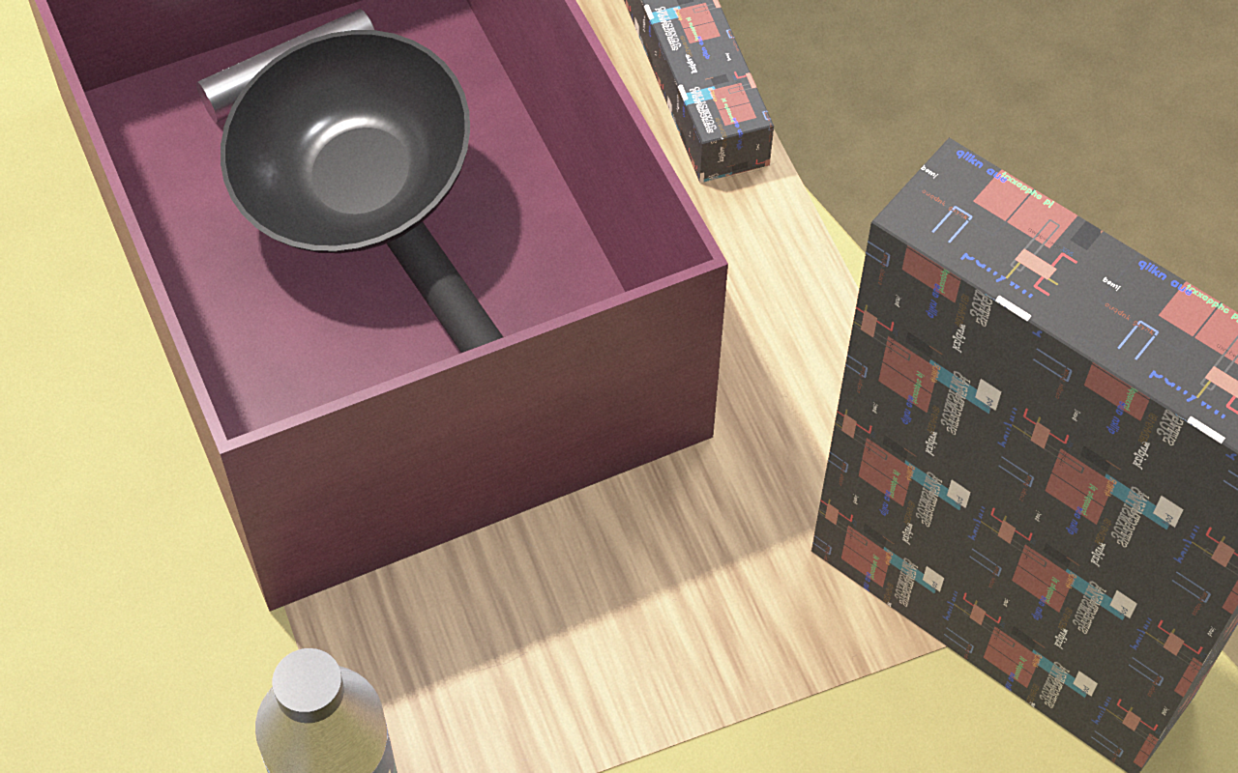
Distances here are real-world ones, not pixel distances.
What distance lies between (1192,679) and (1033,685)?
12.2 centimetres

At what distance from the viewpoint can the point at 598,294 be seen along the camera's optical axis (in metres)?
1.23

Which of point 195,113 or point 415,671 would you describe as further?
point 195,113

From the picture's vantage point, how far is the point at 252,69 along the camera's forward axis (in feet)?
4.21

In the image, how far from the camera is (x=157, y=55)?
1310 mm

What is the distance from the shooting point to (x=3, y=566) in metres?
1.15

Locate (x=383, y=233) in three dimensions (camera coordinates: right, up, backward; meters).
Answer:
(-0.133, 0.087, -1.210)

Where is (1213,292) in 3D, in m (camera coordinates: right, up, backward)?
(0.639, 0.101, -2.306)

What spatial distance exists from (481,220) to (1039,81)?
134.4 centimetres

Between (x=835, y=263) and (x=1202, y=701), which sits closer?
(x=1202, y=701)

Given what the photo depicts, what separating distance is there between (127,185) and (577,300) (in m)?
0.28

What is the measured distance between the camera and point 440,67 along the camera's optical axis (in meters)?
1.22

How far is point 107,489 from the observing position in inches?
46.09

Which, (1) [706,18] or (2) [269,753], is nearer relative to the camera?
(2) [269,753]

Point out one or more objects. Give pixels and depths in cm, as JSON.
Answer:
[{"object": "bowl", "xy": [345, 141], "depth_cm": 124.9}]

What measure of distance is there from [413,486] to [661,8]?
373 mm

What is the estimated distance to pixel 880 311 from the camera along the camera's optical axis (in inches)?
36.85

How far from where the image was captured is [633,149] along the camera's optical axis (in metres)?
1.11
